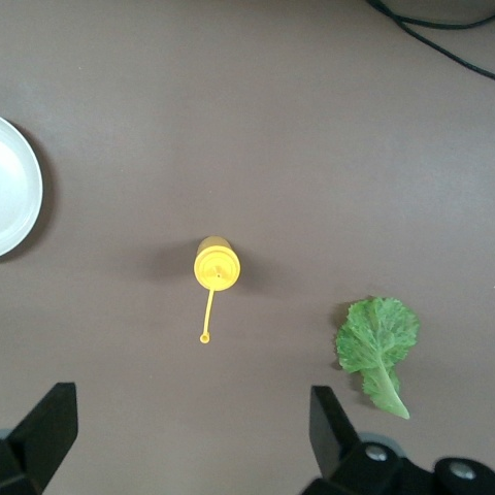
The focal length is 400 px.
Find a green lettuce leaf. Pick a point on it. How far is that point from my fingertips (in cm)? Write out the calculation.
Where the fingertips would meet: at (197, 394), depth ≈ 16.4 cm
Green lettuce leaf: at (377, 334), depth ≈ 55.4 cm
Forward = object depth − fingertip depth = 55.4 − 16.4 = 39.0 cm
Right of the fingertips ≈ 22.6 cm
Down from the fingertips ≈ 5.9 cm
Total distance = √(forward² + right² + down²) = √(39.0² + 22.6² + 5.9²) = 45.5 cm
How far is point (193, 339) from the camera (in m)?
0.569
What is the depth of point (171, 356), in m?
0.572
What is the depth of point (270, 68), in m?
0.527
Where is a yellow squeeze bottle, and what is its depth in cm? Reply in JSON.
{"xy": [217, 267], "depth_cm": 40.3}
